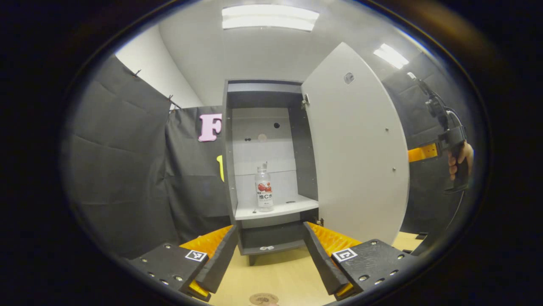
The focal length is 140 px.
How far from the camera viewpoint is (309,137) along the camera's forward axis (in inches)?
23.37

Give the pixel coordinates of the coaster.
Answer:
[263,298]

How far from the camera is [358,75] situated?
0.257 meters

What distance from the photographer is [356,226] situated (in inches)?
11.24

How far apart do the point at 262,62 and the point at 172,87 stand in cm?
175.6

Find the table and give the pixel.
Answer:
[279, 276]

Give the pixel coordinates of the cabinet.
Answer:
(263, 170)

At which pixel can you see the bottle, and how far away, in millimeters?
(264, 188), 506 millimeters

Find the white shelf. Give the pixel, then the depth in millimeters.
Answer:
(293, 206), 528 millimeters

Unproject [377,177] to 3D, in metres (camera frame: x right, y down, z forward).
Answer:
(0.259, 0.062, 0.248)

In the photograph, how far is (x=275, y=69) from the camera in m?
2.287

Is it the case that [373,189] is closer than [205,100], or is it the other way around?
[373,189]

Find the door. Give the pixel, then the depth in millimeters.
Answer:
(356, 153), 324 millimeters

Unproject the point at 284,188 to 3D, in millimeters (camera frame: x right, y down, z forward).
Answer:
(81, 229, 781)

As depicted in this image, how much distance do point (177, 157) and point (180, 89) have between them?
6.385 feet

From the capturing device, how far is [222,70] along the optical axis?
215.3 cm

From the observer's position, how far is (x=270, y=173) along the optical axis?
77.8cm

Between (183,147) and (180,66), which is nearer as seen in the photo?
(183,147)

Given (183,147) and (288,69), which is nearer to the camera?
(183,147)

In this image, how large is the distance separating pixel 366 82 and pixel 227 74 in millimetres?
2902

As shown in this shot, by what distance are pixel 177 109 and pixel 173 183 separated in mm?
934

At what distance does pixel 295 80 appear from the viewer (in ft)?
1.960

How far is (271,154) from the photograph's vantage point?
80.1cm
